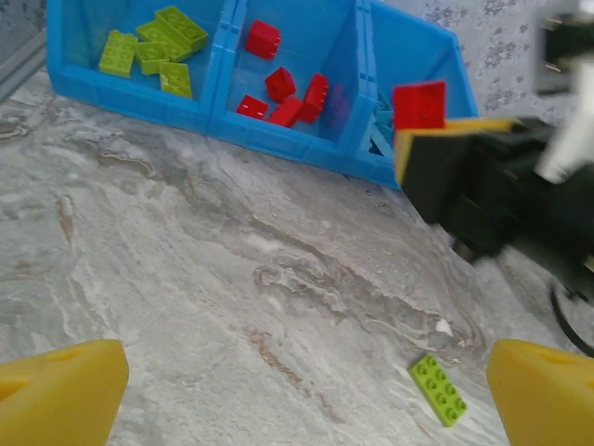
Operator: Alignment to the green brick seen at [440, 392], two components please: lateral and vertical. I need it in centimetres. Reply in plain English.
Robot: That's 13.7 centimeters right and 23.9 centimeters down.
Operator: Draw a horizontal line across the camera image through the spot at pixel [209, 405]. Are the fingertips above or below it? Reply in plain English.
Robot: The fingertips appear above the spot at pixel [209, 405] in the camera image.
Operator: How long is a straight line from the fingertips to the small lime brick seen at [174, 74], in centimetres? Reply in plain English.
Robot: That's about 42.1 centimeters.
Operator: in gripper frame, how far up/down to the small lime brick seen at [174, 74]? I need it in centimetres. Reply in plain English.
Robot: Move 4.6 centimeters up.
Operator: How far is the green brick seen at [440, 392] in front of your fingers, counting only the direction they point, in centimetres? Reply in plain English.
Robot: That'd be 18.8 centimeters.
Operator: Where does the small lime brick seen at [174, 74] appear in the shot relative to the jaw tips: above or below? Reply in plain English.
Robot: The small lime brick seen at [174, 74] appears above the jaw tips in the shot.
